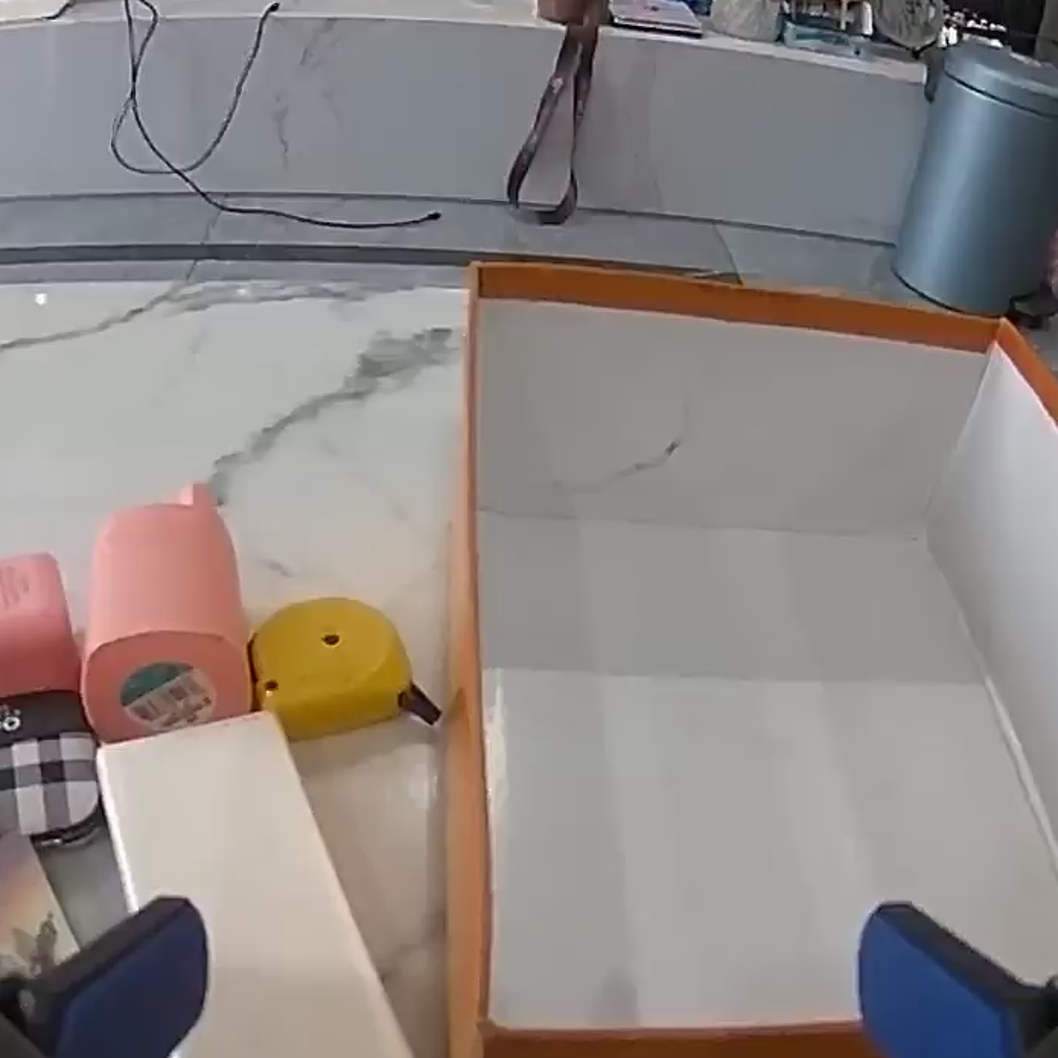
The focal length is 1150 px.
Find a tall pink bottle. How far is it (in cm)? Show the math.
Pixel: (168, 626)
Edge pixels: (87, 624), (241, 599)
Span in the image = sqrt((241 - 87)^2 + (624 - 599)^2) = 156 px
True span ≈ 5.1 cm
Distance from the camera = focal length * true span / span in the image = 1150 * 5.1 / 156 = 37.6 cm
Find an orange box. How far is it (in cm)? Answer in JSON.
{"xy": [819, 618], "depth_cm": 45.3}
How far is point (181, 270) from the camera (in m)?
1.513
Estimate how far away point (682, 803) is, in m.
0.383
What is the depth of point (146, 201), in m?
1.663
